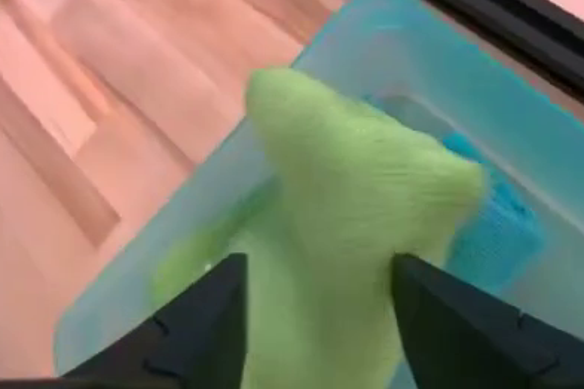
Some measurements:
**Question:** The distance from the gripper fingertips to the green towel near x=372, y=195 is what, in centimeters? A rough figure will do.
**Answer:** Looks like 2 cm.

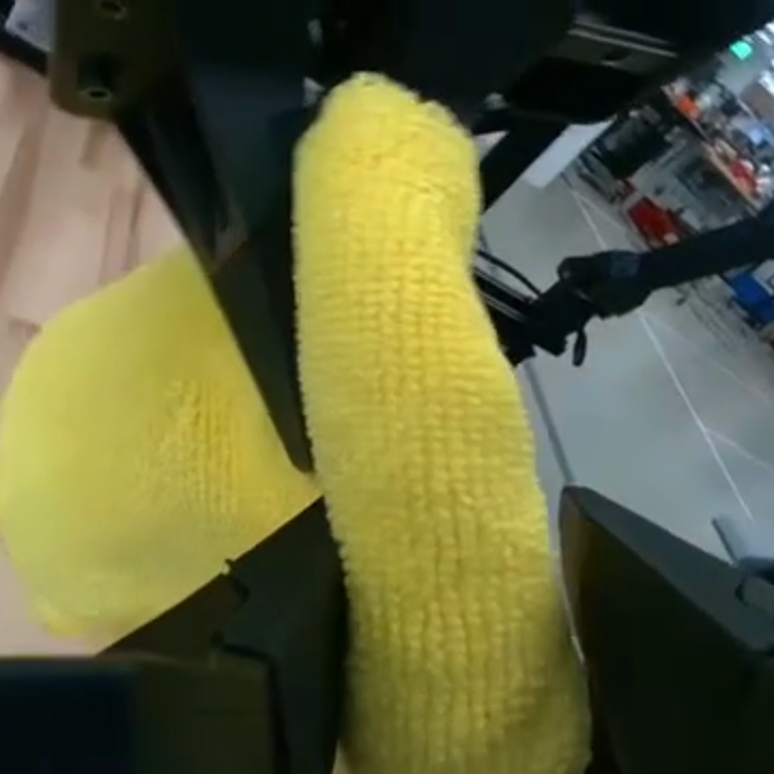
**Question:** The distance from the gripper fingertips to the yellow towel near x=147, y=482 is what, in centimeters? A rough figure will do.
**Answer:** Looks like 6 cm.

